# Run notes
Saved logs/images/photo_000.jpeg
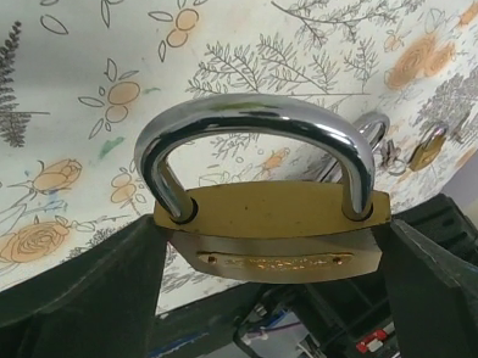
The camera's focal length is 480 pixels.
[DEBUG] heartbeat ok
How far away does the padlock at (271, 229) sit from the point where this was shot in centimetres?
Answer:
13
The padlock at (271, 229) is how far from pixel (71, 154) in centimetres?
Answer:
10
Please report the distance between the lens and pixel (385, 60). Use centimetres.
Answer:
29
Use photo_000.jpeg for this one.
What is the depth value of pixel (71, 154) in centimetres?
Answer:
19
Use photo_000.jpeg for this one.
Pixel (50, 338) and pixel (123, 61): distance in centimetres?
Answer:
12
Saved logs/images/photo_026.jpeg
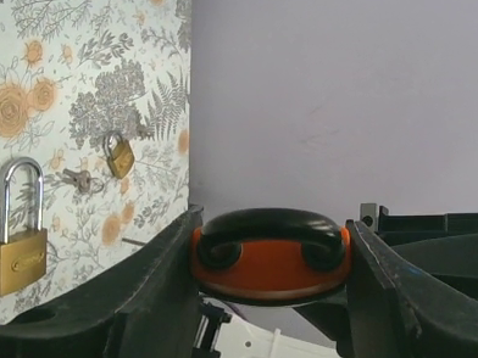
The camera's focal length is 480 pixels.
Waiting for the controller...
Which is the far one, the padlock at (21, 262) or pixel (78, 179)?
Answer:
pixel (78, 179)
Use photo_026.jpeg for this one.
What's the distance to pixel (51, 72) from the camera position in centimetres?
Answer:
45
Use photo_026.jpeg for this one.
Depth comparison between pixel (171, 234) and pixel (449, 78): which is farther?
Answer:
pixel (449, 78)
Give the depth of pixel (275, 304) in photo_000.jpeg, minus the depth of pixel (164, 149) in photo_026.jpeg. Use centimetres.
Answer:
-18
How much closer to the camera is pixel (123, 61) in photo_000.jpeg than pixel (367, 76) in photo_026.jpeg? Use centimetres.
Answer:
53
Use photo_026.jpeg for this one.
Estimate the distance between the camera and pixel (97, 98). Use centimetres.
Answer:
52
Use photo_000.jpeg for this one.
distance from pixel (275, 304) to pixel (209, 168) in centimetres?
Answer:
30
